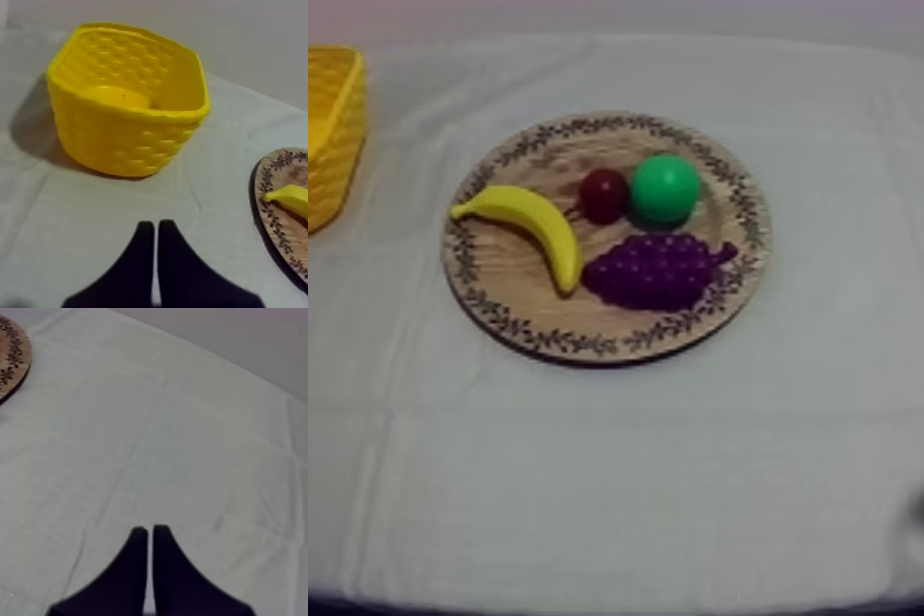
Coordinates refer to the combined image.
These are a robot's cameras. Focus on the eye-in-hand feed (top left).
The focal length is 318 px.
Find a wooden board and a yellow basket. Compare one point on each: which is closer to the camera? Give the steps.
Wooden board: pixel (300, 245), depth ≈ 36.5 cm
Yellow basket: pixel (119, 123), depth ≈ 31.4 cm
Depths: 31.4 < 36.5
Closer: yellow basket
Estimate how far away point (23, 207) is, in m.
0.323
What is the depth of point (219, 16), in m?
0.601
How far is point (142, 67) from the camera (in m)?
0.505
